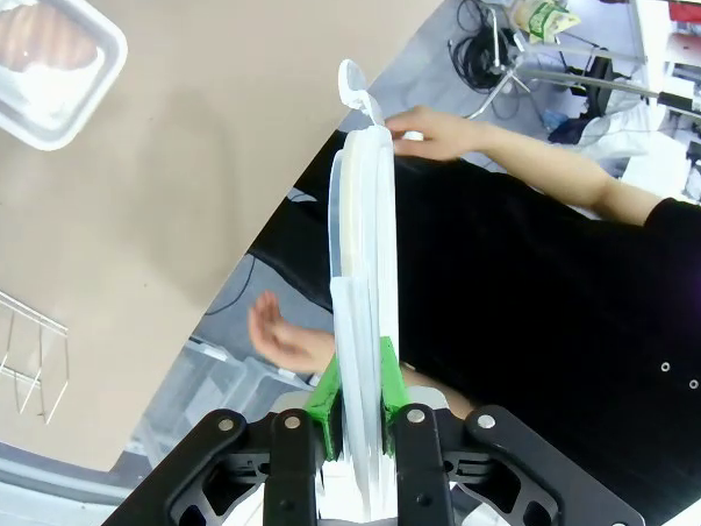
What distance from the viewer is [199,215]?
1.617 feet

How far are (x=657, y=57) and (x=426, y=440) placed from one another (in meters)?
2.426

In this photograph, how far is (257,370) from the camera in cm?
177.8

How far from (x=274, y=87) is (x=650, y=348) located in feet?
1.697

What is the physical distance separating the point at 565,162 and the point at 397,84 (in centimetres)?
145.0

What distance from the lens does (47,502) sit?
1142 millimetres

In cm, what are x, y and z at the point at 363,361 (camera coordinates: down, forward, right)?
(2.8, 11.7, 0.4)

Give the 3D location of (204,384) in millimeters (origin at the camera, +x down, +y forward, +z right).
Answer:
(479, 1566, -582)

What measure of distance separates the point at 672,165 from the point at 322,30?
4333 mm

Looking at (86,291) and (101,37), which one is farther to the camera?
(86,291)

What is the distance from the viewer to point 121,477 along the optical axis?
5.194 ft

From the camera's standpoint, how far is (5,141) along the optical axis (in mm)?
314

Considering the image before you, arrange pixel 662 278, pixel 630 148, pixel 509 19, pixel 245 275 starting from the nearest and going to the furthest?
pixel 662 278 < pixel 245 275 < pixel 509 19 < pixel 630 148

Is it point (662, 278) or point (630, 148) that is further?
point (630, 148)

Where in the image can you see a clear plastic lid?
(362, 249)

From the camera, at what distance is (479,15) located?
192.1 cm

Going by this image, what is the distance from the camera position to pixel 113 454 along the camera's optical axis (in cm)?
51.4

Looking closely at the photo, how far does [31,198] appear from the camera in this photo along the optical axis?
0.355 meters
